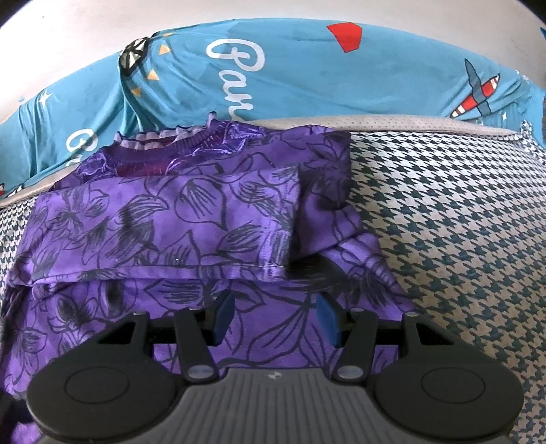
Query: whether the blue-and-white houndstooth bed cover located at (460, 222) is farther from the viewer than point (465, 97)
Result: no
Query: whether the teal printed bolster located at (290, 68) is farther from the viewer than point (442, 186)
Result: yes
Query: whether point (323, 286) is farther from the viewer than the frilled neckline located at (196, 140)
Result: no
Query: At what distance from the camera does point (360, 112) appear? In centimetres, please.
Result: 35.9 centimetres
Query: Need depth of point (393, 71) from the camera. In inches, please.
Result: 12.7 inches
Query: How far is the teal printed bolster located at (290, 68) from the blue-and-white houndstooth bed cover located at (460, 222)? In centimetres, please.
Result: 30.8 centimetres
